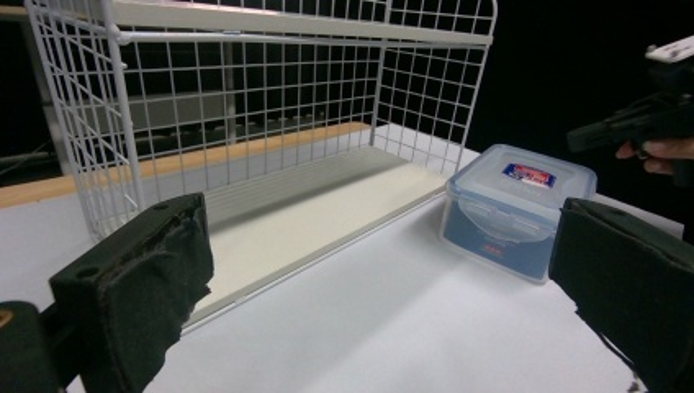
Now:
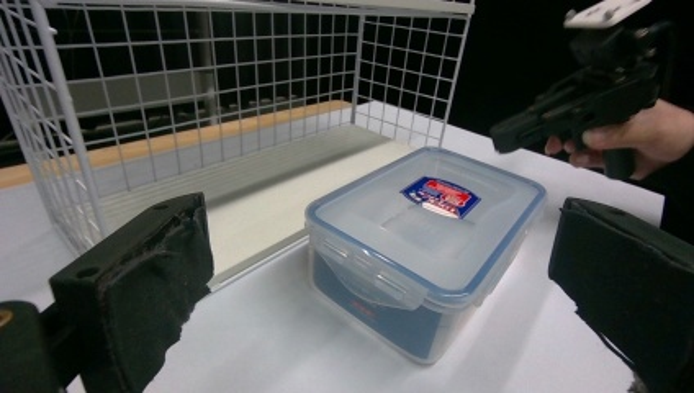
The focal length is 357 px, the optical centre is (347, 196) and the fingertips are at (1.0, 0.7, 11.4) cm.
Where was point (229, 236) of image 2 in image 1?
[255, 251]
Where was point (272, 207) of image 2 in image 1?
[296, 224]
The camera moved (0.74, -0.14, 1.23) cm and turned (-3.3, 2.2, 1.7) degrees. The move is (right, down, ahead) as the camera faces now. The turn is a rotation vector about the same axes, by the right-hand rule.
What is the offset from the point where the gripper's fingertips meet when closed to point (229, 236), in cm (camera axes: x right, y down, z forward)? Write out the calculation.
In image 1: (255, 251)
Lens distortion: small
With the camera's turn undone = (255, 251) rotated by (3.3, -2.2, -1.7) degrees = (242, 233)
Parallax in x = 242 - 229 = 13 px
Pixels from centre = 242 - 347 = -105 px
Depth = (focal length · move right - pixels from centre · move ahead) / parallax = (357 · 0.74 - (-105) · 1.23) / 13 = (264.18 - (-129.15)) / 13 = 393.33 / 13 = 30.3 cm
Right of the camera = (x - centre x) · depth / focal length = (229 - 347) · 30.3 / 357 = -10.0 cm
Down from the camera = (y - centre y) · depth / focal length = (236 - 196) · 30.3 / 357 = 3.4 cm
From the fingertips = (right, down, depth) - fingertips = (-10.0, 3.4, 30.3) - (1.0, 0.7, 11.4) = (-11.0, 2.7, 18.9) cm
Between the fingers? no
